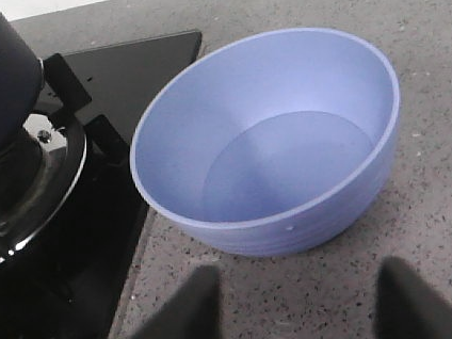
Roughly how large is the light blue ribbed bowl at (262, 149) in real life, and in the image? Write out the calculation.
Actual size ≈ 14.3 cm
Edge pixels: (133, 141), (394, 141)
Size in pixels = 394 - 133 = 261 px
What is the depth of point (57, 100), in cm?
42.1
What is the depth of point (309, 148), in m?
0.337
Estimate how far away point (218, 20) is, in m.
0.499
